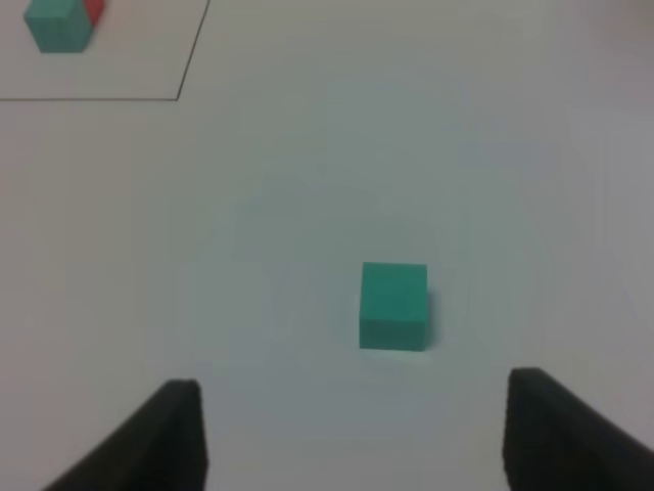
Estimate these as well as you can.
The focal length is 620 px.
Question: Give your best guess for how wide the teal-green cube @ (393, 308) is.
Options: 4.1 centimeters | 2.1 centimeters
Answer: 4.1 centimeters

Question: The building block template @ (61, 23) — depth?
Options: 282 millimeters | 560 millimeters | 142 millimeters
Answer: 560 millimeters

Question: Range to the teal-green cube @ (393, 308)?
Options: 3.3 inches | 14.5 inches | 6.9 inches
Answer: 14.5 inches

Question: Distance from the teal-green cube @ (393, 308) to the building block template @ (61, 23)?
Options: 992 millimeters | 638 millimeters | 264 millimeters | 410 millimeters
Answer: 410 millimeters

